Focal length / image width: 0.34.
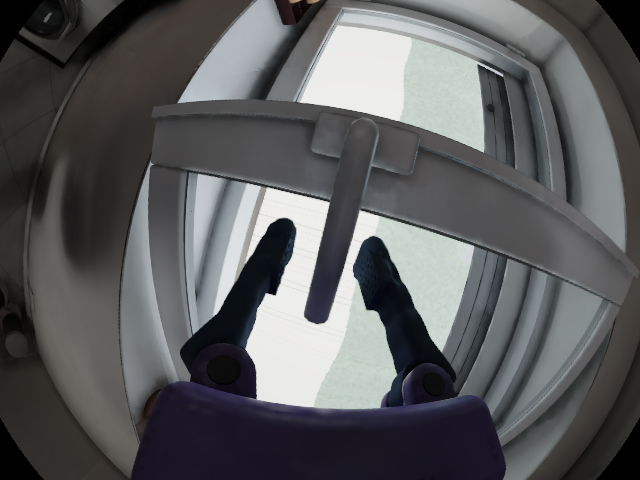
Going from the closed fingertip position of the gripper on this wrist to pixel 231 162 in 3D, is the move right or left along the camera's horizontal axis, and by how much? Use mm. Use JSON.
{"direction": "left", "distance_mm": 77}

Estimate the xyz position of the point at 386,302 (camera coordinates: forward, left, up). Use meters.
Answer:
(0.100, -0.032, -0.030)

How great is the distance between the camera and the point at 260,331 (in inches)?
127.06

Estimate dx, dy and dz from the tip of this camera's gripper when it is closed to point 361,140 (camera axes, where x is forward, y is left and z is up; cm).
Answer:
(-4.3, -1.5, 5.1)

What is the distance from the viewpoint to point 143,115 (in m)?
0.218

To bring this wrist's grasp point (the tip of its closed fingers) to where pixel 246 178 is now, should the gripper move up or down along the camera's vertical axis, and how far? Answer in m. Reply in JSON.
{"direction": "up", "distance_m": 0.055}

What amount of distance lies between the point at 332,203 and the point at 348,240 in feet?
0.065

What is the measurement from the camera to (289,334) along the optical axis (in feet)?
10.383

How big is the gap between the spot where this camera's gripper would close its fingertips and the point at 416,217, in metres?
0.069

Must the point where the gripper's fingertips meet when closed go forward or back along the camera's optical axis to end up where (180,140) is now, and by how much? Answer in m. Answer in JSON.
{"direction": "forward", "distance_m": 0.035}

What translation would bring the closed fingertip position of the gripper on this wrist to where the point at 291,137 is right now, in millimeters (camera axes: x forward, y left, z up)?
(15, 25, 81)

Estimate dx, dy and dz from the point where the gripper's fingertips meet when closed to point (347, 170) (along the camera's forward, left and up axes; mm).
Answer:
(-39, -9, 37)

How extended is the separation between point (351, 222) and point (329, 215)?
0.037 feet

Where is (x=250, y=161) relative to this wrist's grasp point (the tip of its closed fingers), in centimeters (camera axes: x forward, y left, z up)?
(2.6, 5.9, 6.8)

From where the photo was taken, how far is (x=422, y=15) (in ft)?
1.126

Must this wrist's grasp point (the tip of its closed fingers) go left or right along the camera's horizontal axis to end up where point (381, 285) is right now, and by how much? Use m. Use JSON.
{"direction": "right", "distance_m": 0.026}

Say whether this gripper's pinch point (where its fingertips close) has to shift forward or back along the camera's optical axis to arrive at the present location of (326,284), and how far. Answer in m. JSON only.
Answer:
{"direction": "back", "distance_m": 0.021}

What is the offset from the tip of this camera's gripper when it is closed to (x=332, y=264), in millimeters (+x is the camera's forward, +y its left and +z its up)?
(-25, -2, -7)

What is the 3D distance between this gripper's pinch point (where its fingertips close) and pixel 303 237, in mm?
3112

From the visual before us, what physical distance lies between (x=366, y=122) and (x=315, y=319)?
0.110 m
